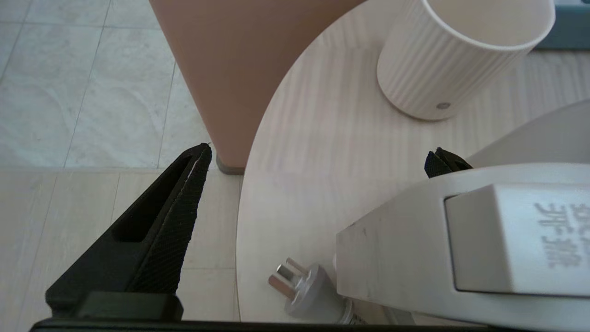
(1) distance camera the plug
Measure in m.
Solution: I'd say 0.19 meters.
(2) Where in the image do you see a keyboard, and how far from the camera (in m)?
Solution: I'd need a view that shows the keyboard, and this one doesn't.
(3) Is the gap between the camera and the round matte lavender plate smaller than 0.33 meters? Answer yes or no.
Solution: I can't tell, because I don't see any round matte lavender plate.
